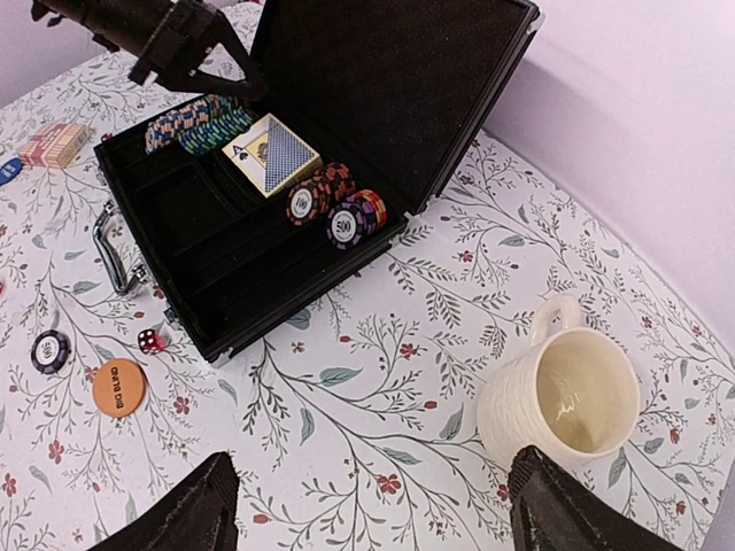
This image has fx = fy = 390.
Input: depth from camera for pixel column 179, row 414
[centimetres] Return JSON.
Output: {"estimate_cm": 25.7}
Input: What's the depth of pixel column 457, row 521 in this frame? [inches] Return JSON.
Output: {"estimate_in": 9.4}
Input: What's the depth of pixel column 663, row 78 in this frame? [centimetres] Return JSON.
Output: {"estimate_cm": 28.7}
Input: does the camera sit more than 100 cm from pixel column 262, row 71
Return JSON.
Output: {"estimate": false}
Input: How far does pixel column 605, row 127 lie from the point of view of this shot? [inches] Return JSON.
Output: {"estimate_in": 14.6}
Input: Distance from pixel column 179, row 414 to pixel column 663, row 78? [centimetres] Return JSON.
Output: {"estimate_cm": 53.8}
